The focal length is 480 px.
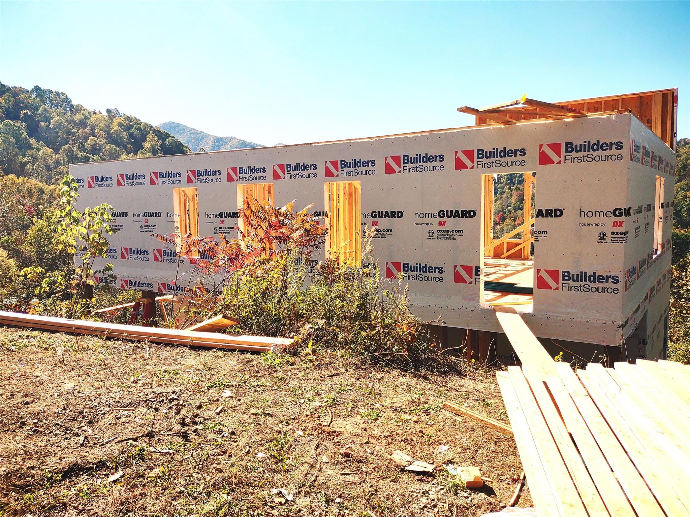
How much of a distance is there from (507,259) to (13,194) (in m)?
34.7

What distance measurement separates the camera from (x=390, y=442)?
11.7ft

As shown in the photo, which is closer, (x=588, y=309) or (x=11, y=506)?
(x=11, y=506)

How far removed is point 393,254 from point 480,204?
1.79 meters

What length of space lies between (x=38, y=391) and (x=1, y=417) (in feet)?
1.83

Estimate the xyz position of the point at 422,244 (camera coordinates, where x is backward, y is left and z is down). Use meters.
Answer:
(-8.23, -1.33, -0.25)

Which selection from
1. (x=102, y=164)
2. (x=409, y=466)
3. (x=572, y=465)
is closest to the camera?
(x=572, y=465)

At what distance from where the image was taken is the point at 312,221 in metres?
7.39

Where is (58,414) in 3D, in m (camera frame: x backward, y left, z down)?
(-3.75, 2.23, 1.22)

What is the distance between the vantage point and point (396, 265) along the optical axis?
8.54m

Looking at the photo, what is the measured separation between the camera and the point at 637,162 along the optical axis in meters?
7.23

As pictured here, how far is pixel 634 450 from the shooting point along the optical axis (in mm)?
2682

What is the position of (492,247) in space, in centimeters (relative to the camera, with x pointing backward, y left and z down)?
(-1272, -390, -28)

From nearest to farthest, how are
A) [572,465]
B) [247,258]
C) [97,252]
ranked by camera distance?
1. [572,465]
2. [247,258]
3. [97,252]

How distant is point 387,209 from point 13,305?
6937 millimetres

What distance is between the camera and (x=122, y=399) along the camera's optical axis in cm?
403

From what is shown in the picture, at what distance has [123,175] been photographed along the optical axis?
1206cm

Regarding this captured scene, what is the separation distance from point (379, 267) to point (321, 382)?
429 centimetres

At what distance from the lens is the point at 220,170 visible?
10430mm

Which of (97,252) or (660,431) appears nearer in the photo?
(660,431)

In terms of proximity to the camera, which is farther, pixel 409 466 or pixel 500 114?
pixel 500 114

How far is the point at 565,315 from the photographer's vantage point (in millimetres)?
7055

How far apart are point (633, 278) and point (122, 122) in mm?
70397
